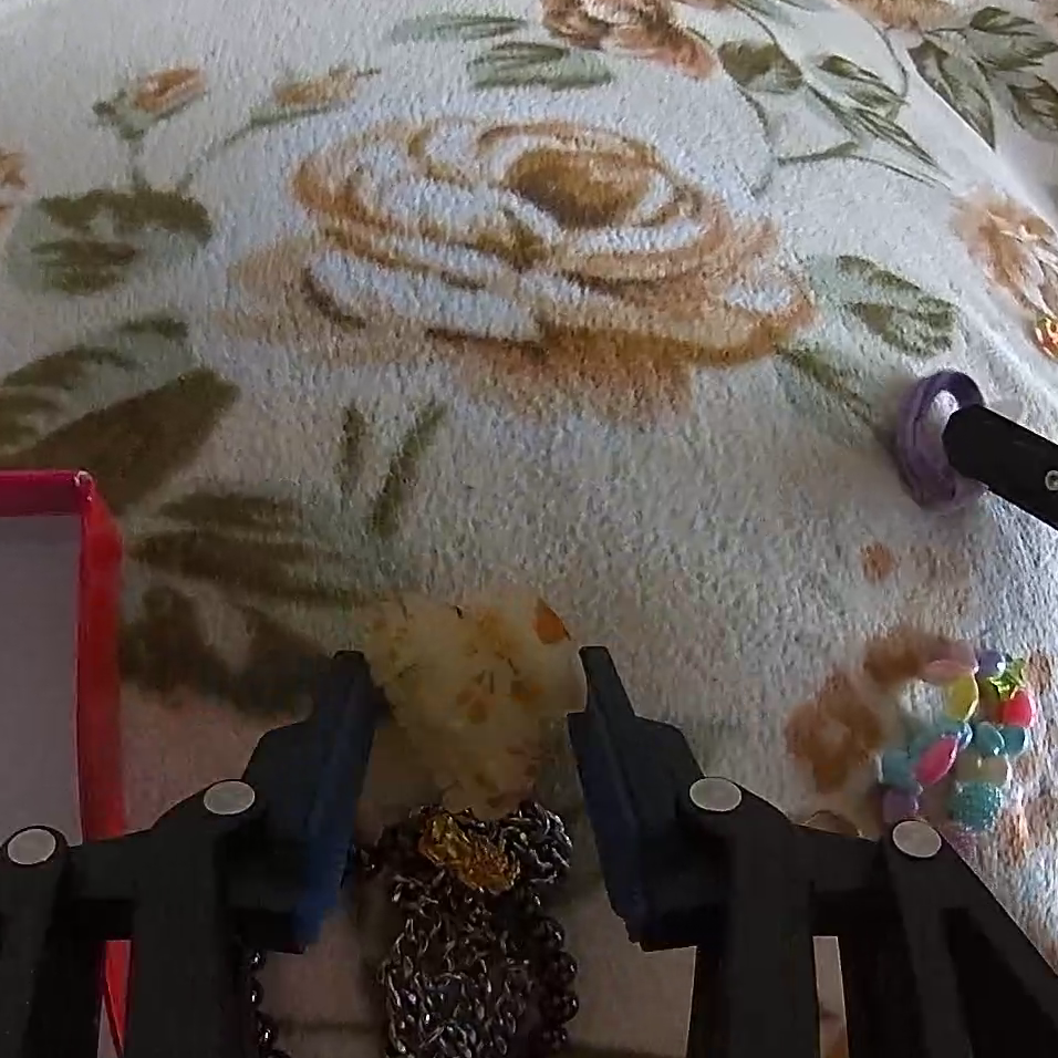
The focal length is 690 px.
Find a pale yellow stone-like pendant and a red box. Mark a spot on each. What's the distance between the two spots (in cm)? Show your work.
Pale yellow stone-like pendant: at (478, 702), depth ≈ 10.8 cm
Red box: at (91, 580), depth ≈ 10.4 cm
Offset in the image plane ≈ 6.9 cm
Depth offset = 10.8 - 10.4 = 0.4 cm
Straight-line distance = √(offset in the image plane² + depth offset²) = √(6.9² + 0.4²) = 6.9 cm
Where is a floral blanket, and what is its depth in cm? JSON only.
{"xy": [517, 71], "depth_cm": 21.6}
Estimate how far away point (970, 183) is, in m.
0.273
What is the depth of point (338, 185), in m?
0.175
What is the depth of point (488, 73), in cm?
21.2
